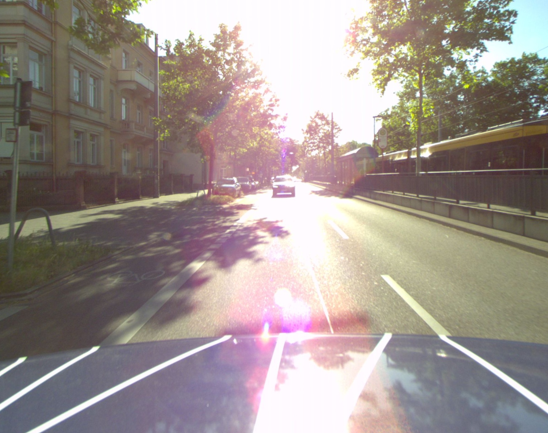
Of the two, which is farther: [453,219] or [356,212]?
[356,212]

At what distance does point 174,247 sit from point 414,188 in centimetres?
930

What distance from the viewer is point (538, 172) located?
421 inches

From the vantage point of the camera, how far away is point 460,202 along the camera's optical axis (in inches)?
351

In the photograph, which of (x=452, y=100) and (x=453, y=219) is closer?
(x=453, y=219)

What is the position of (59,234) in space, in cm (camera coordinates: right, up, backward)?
(-642, -50, -969)

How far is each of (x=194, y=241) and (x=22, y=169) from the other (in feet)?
42.5

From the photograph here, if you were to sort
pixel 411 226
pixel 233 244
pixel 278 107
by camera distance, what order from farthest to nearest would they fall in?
pixel 278 107
pixel 411 226
pixel 233 244

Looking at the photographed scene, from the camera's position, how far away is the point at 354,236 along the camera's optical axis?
8.84 metres

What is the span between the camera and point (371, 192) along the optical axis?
1921cm

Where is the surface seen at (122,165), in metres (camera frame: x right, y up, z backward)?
(-12.63, 4.33, -26.14)

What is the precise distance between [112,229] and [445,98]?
5183 centimetres

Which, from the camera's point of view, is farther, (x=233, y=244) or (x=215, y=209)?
(x=215, y=209)

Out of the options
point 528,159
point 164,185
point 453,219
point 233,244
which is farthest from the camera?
point 164,185

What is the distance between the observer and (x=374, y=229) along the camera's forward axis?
31.9 ft

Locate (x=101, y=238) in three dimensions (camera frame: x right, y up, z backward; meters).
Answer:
(-4.95, -0.58, -9.27)

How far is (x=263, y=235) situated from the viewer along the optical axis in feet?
30.3

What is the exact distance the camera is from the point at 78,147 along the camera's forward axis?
20136 millimetres

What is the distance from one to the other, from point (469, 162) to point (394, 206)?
4.63 meters

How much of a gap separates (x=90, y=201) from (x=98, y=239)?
9.22 metres

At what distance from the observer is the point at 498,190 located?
23.8 ft

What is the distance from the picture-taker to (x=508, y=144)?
11802mm

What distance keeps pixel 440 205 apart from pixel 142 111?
27.9m
